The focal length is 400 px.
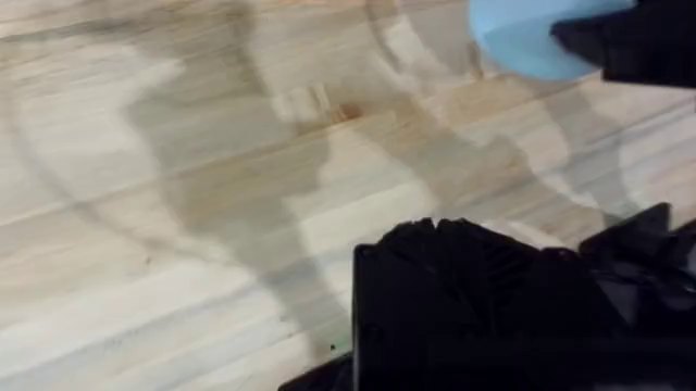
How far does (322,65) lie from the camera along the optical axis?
396mm

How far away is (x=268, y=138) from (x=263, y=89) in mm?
47

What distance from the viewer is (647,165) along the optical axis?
2.063 feet

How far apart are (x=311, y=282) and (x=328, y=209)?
9.1 cm

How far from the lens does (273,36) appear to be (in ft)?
1.217

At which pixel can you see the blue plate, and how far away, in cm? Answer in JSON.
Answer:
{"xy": [517, 39], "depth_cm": 32.5}

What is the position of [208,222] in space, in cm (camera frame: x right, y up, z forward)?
(-13.7, -2.3, 39.8)

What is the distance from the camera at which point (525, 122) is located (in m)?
0.514

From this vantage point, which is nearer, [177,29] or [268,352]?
[177,29]

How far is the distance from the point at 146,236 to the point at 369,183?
0.776ft

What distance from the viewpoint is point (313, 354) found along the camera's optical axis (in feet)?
1.615

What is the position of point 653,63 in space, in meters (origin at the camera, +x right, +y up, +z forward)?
(0.183, 0.081, 0.235)

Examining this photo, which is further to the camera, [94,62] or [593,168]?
[593,168]

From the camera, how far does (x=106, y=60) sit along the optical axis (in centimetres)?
32.8

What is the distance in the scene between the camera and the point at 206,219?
39.7 centimetres

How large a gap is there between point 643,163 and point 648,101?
3.83 inches

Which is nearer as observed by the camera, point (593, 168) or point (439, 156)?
point (439, 156)

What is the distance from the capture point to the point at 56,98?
1.060ft
